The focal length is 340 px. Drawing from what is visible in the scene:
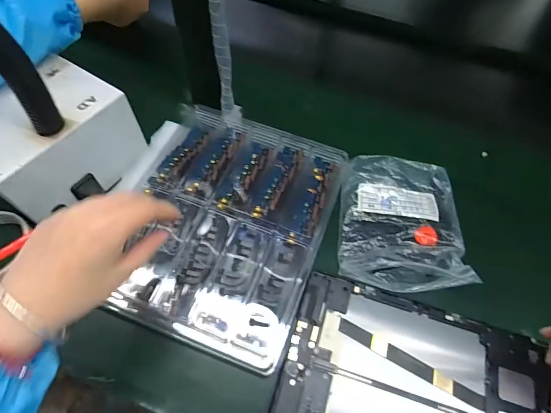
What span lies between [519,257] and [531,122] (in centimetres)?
47.7

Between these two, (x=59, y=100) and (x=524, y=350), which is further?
(x=59, y=100)

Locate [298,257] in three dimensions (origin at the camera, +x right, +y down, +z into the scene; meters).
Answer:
(0.025, 0.055, 0.366)

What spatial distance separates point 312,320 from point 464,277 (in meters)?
0.167

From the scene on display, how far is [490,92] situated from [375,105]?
1.459 ft

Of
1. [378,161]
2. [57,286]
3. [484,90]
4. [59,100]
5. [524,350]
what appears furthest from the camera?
[484,90]

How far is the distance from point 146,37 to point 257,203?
2.292ft

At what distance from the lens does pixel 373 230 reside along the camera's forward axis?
399 mm

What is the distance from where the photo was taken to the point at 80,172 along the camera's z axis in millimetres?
390

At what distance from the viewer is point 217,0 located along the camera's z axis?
34.8 centimetres

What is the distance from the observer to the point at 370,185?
0.419m

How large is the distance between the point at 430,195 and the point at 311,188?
0.499ft

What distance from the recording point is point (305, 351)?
1.045 feet

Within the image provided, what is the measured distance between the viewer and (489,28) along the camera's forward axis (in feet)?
3.795

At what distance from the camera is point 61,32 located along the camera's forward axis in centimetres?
39.1

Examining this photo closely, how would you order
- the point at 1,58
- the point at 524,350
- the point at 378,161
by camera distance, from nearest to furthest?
the point at 1,58 → the point at 524,350 → the point at 378,161

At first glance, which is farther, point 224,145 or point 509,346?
point 224,145

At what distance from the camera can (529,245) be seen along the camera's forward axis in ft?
3.303

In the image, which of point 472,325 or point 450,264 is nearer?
point 472,325

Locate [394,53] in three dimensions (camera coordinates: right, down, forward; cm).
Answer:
(48.6, -62.7, 139.2)

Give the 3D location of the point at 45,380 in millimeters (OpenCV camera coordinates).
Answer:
(-159, 120, 238)

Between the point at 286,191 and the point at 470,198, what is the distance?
1.181 metres

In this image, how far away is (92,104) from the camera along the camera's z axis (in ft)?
1.204
